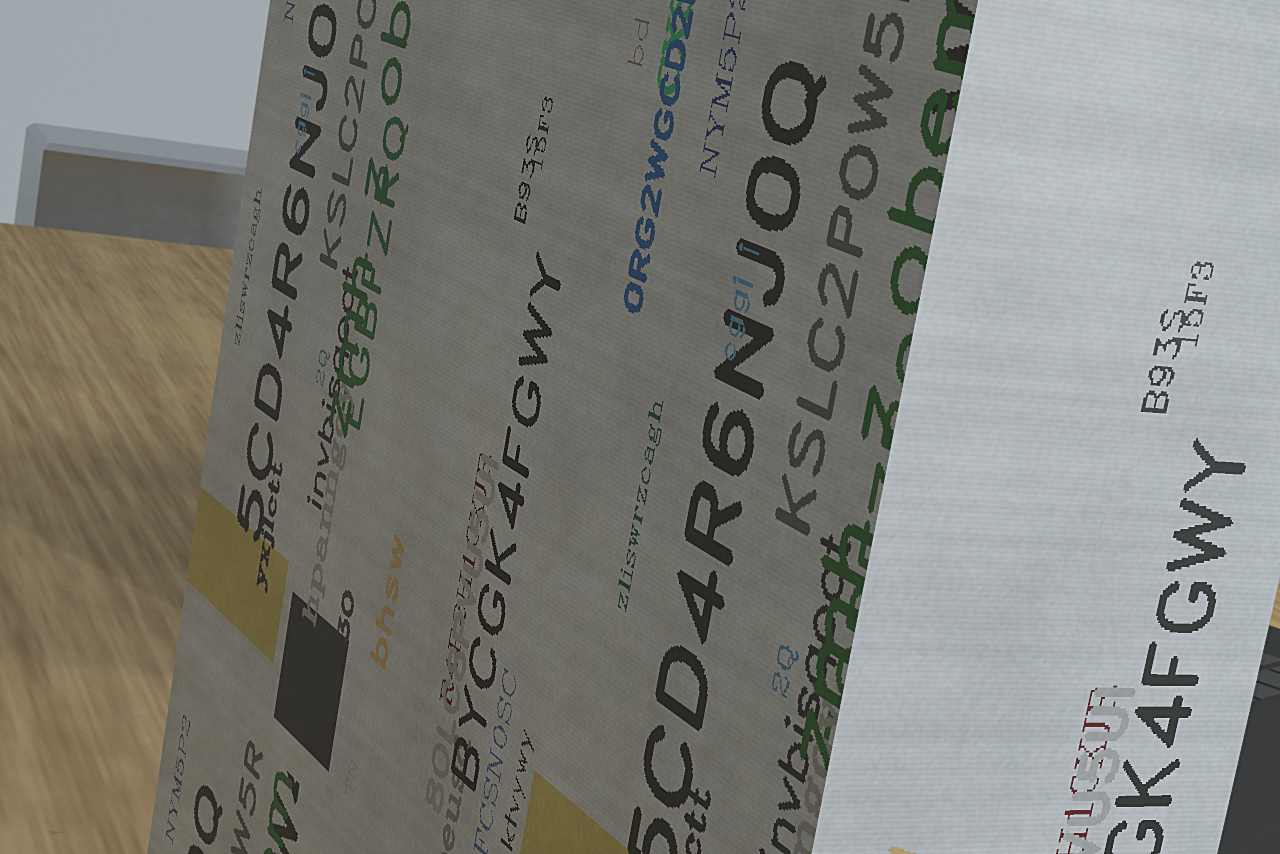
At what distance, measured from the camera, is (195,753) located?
453mm

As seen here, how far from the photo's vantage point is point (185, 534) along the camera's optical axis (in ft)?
2.821

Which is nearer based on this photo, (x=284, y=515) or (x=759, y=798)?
(x=759, y=798)

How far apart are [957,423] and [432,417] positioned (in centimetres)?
11.4

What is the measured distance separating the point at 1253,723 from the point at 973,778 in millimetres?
540

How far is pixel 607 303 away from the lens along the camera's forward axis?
33.5cm

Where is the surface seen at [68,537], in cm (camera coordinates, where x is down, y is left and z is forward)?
(3.4, 17.5, 83.3)

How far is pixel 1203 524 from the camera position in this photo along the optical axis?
302mm

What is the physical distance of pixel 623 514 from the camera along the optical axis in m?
0.328

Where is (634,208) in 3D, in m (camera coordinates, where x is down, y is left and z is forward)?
(-0.027, 0.001, 0.330)

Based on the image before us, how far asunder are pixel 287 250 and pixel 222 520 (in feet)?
0.161

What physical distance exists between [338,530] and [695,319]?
0.107m

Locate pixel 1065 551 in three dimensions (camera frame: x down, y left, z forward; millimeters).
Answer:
(13, -46, 294)

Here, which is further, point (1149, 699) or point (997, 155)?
point (1149, 699)

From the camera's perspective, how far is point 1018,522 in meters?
0.290

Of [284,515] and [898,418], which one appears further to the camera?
[284,515]

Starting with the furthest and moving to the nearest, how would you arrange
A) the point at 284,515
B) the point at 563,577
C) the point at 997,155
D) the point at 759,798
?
the point at 284,515 → the point at 563,577 → the point at 759,798 → the point at 997,155

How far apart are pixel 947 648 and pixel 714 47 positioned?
0.250 feet

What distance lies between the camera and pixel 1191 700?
1.010ft

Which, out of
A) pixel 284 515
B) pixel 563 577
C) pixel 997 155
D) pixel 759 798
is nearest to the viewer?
pixel 997 155

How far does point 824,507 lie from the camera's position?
0.290 meters

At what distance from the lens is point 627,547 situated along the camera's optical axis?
1.073 ft

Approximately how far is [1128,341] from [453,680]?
0.118 metres
